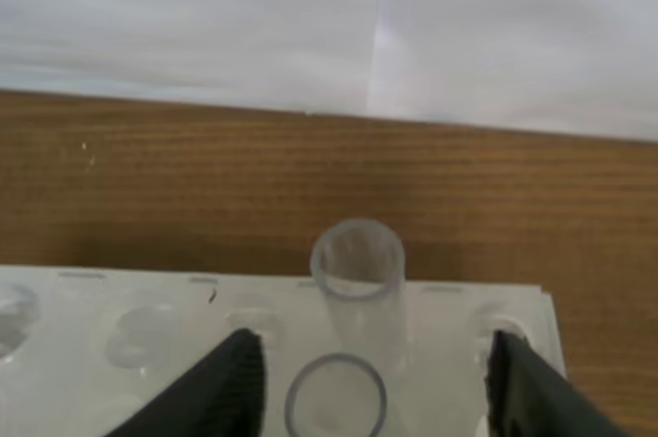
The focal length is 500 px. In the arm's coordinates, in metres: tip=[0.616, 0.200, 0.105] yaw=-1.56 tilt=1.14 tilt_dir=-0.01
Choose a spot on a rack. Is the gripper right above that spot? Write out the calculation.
Rack: pixel (69, 339)
Going straight down, the gripper lands at: (368, 403)
Error right in the image: about -0.073 m
Error up in the image: about 0.010 m
Image right, in the arm's axes = (cos(yaw), sin(yaw)) = (cos(-1.56), sin(-1.56)) = (0.011, -1.000)
Image up, in the arm's axes = (-sin(yaw), cos(yaw)) = (1.000, 0.011)
Move = error right * image right + error up * image up = -0.073 * (0.011, -1.000) + 0.010 * (1.000, 0.011) = (0.009, 0.073) m
Target = tip + move = (0.616, 0.200) + (0.009, 0.073) = (0.625, 0.273) m
Length of the move = sqrt(0.009^2 + 0.073^2) = 0.074 m
Lined up (within 0.02 m)? 0.074 >= 0.02, so no
